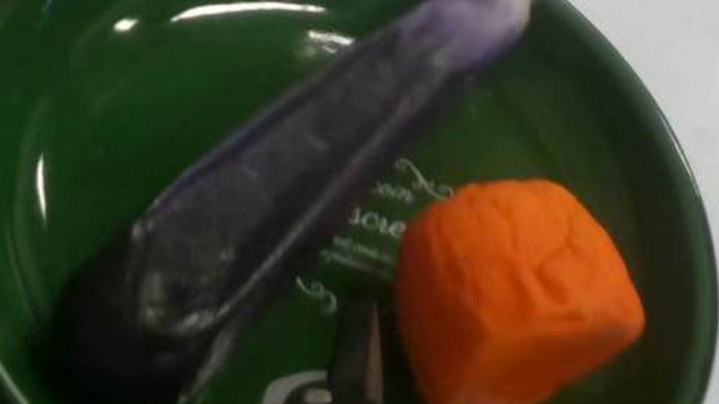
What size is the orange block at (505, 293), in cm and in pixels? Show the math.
Actual size ≈ 6.3 cm
Edge pixels: (405, 350), (609, 234)
Size in the image = √((609 − 405)² + (350 − 234)²) = 235 px
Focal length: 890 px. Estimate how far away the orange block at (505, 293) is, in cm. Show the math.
Distance from the camera = focal length × actual size ÷ size in the image = 890 × 6.3 ÷ 235 = 23.9 cm
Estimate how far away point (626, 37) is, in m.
0.38
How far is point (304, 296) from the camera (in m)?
0.26
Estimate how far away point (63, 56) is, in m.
0.26
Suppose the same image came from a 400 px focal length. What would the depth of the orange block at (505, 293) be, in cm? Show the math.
Distance from the camera = focal length × actual size ÷ size in the image = 400 × 6.3 ÷ 235 = 10.7 cm
